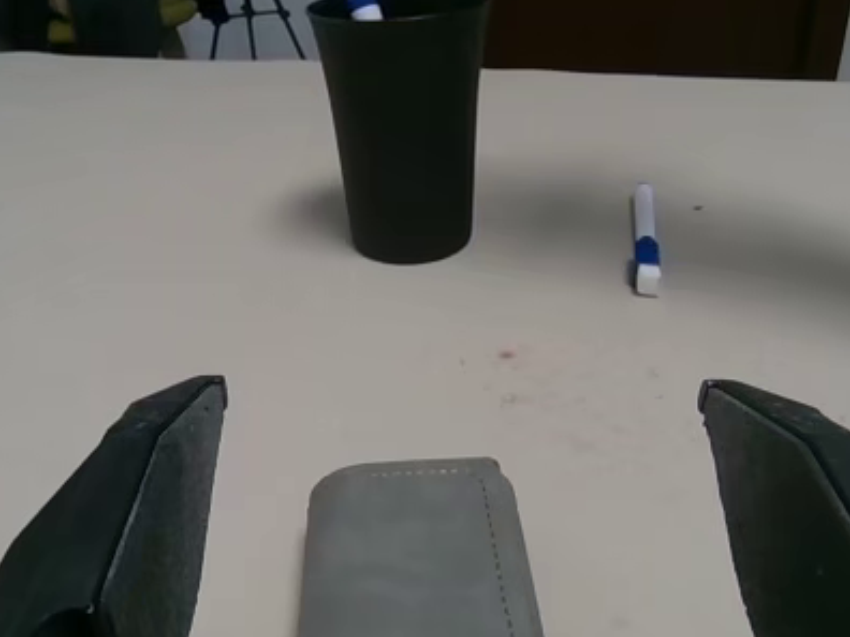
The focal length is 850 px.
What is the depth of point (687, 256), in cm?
39.2
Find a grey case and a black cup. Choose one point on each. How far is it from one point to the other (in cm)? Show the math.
Grey case: pixel (417, 627), depth ≈ 19.2 cm
Black cup: pixel (404, 73), depth ≈ 35.2 cm
Gap in the image plane ≈ 17.1 cm
Depth gap = 35.2 - 19.2 = 16.0 cm
Distance = sqrt(gap in the image plane^2 + depth gap^2) = sqrt(17.1^2 + 16.0^2) = 23.4 cm
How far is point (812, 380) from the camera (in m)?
0.304
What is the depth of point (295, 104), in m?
0.669
